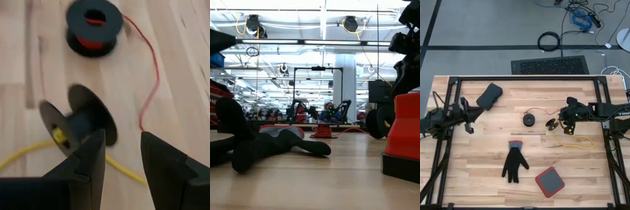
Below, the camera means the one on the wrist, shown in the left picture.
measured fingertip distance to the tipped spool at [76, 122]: 51 mm
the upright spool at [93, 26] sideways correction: left: 26 mm
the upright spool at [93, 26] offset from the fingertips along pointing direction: 133 mm
